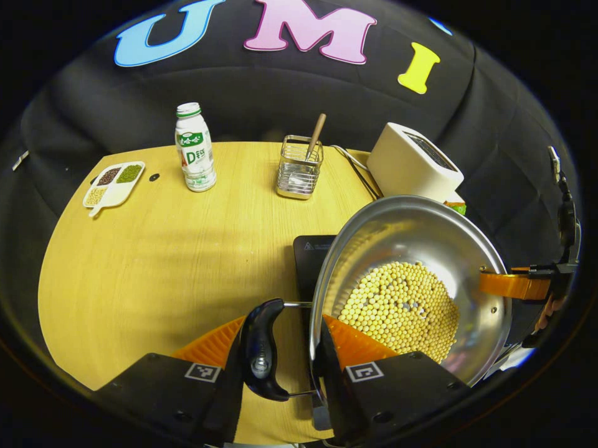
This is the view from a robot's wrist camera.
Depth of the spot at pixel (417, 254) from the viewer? approximately 22.8 cm
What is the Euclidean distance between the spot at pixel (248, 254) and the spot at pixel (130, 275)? approximately 20.9 cm
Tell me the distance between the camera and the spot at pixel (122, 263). approximately 23.4 cm
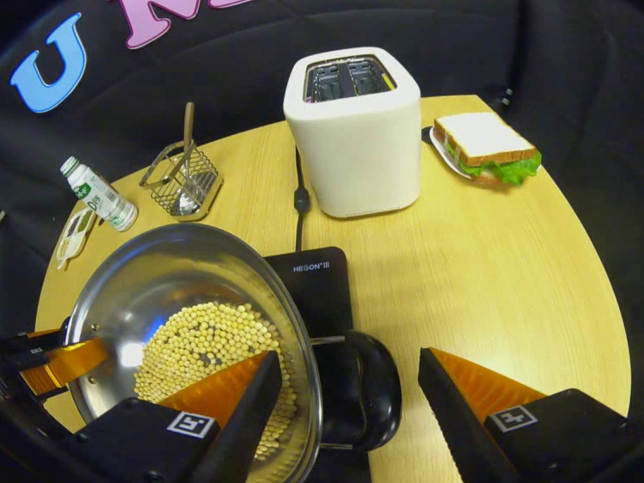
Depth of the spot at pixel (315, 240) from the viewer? approximately 33.3 cm
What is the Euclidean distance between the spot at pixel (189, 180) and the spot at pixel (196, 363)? approximately 29.7 cm
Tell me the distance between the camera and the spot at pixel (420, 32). approximately 44.1 cm
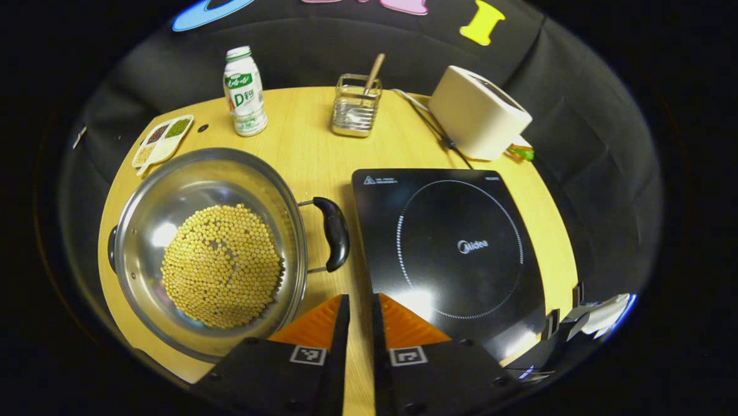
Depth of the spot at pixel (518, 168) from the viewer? approximately 39.9 cm
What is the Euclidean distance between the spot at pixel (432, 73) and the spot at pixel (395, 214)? approximately 56.5 cm
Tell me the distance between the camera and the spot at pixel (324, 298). approximately 20.4 cm
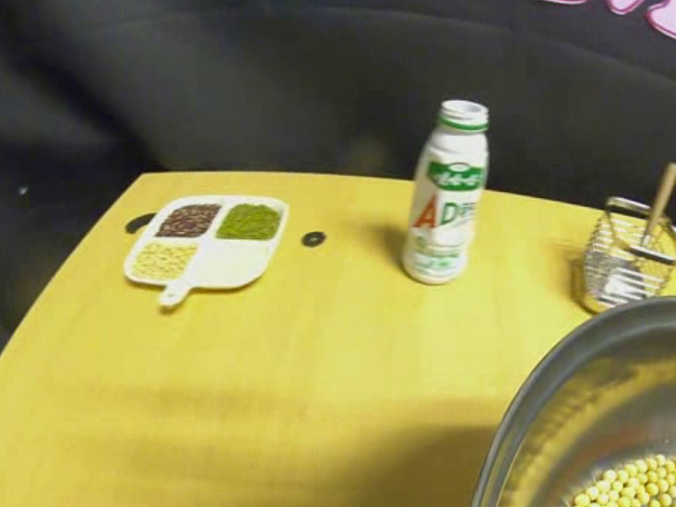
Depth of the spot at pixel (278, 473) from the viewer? approximately 29.6 cm
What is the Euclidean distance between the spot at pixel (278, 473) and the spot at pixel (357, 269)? approximately 25.5 cm
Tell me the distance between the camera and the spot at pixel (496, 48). approximately 57.1 cm
